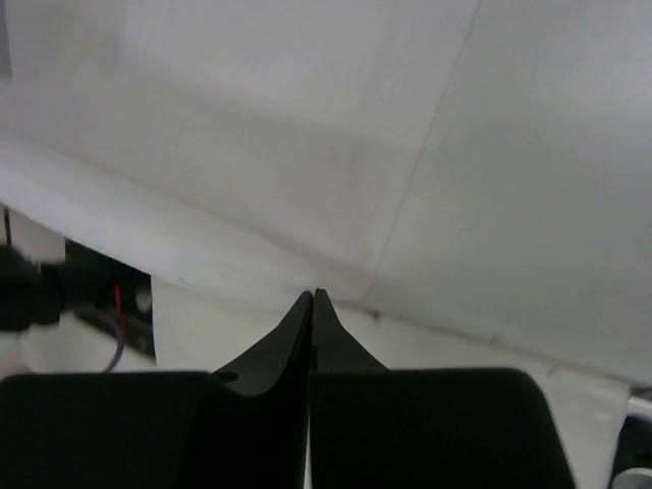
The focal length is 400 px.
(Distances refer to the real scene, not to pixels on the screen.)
measured distance the spot at (324, 38) to the spot at (585, 281) - 22.5 centimetres
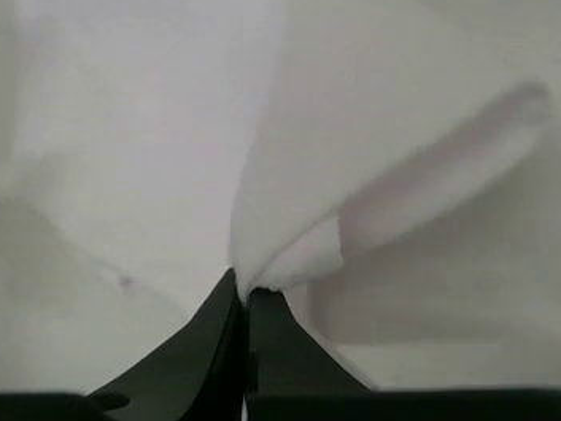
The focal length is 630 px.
measured distance the spot at (166, 405) to the spot at (242, 51) - 22.0 centimetres
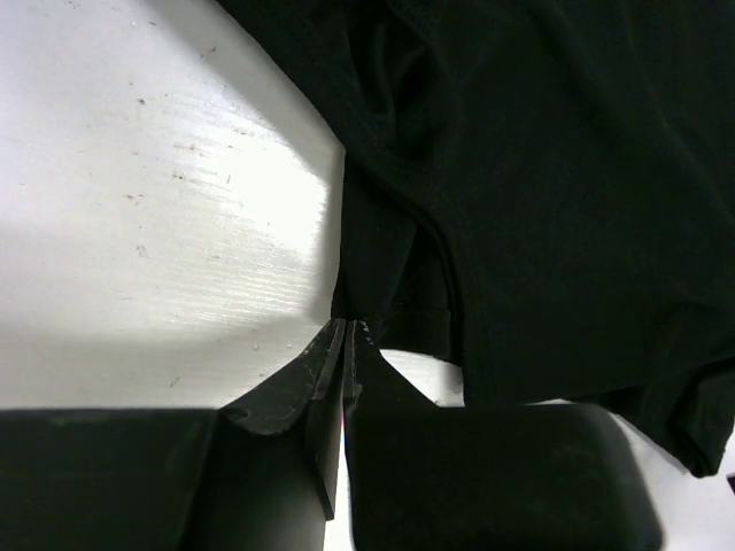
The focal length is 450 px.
measured distance the spot at (331, 35) to the spot at (493, 24) - 7.5 centimetres
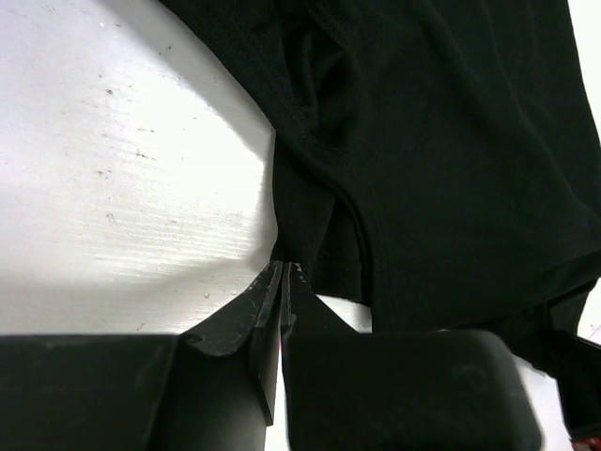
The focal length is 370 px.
measured distance the spot at (318, 38) to the spot at (18, 17) - 11.4 centimetres
